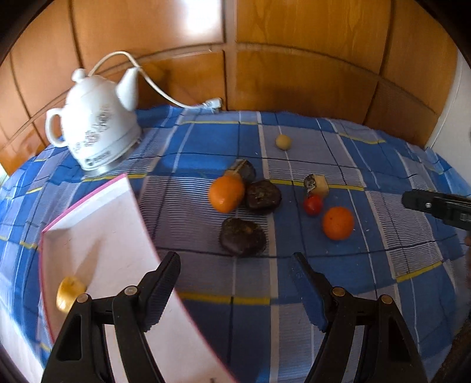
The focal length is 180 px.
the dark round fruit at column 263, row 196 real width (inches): 1.7
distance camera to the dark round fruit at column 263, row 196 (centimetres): 20.4
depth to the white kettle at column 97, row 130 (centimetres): 20.8
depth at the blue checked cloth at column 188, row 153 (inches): 10.8
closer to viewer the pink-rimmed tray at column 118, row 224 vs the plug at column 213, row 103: pink-rimmed tray
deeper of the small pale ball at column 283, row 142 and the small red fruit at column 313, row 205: small pale ball
